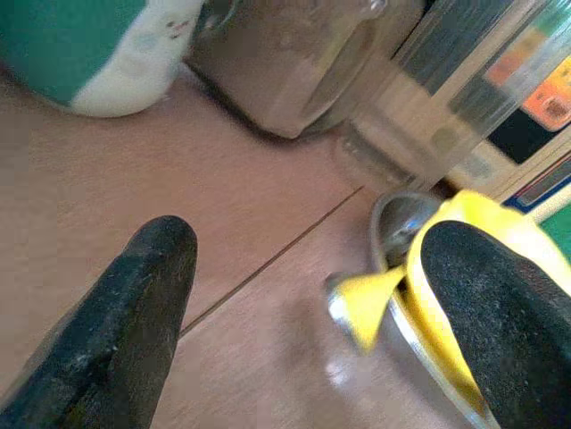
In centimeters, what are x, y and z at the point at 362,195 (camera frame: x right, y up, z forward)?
(5.5, 1.6, 25.9)

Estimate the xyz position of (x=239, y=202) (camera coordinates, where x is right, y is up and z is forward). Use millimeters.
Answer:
(-25, 8, 190)

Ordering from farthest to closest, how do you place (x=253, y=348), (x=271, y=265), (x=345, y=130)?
(x=345, y=130) → (x=271, y=265) → (x=253, y=348)

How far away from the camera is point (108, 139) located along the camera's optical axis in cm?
17.0

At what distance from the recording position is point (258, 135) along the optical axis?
0.241 metres

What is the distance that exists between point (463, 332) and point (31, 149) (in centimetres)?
16.7

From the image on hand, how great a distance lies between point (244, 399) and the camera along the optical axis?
0.125 meters

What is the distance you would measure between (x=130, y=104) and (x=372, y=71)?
0.150 m

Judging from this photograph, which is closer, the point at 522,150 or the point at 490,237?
the point at 490,237

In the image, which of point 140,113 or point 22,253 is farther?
point 140,113

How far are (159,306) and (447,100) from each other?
281 millimetres

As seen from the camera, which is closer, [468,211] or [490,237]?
[490,237]

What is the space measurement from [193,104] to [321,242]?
0.117 meters

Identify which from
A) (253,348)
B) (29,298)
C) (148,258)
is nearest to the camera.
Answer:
(148,258)

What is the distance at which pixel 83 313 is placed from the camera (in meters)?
0.061

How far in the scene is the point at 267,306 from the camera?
155 mm

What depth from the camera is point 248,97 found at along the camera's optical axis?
226 millimetres

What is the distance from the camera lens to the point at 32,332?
106mm

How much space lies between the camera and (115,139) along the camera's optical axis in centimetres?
17.2

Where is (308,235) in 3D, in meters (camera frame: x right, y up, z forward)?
(0.012, -0.010, 0.200)

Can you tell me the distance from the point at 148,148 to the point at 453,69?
0.229 metres

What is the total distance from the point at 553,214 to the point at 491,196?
0.153 feet

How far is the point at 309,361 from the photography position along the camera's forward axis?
14.7cm
